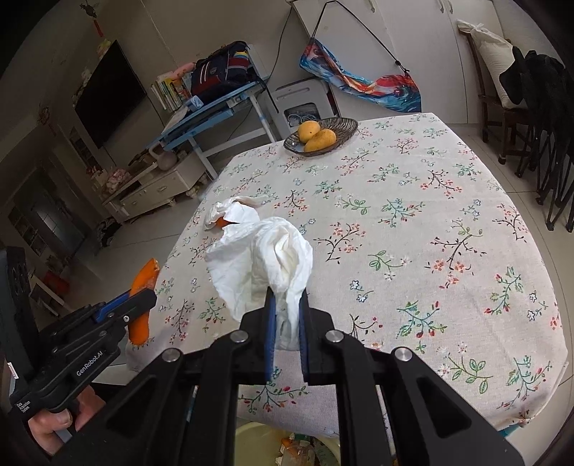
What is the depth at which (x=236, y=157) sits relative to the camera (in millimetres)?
510

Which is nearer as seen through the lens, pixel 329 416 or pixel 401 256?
pixel 329 416

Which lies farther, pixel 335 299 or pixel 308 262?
pixel 335 299

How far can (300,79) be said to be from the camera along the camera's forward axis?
1097mm

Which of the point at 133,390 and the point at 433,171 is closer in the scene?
the point at 133,390

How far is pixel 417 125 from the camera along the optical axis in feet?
1.05

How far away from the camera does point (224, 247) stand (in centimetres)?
14.1

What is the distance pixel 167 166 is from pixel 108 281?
3.854 feet

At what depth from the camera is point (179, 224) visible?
4.690 ft

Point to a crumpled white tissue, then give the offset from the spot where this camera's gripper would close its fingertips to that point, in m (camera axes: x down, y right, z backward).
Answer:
(266, 255), offset (-0.029, -0.012, 0.013)

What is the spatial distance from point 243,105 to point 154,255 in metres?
1.11

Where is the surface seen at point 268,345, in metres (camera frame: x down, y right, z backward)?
(0.035, -0.006, -0.069)

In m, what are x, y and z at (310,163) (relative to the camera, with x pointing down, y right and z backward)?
(-0.130, 0.039, -0.357)

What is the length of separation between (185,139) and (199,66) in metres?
0.46

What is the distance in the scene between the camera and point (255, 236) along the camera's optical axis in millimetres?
131

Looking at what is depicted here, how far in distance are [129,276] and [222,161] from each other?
118.6 centimetres

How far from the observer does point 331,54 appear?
2.565 feet

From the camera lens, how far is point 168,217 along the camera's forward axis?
5.372ft
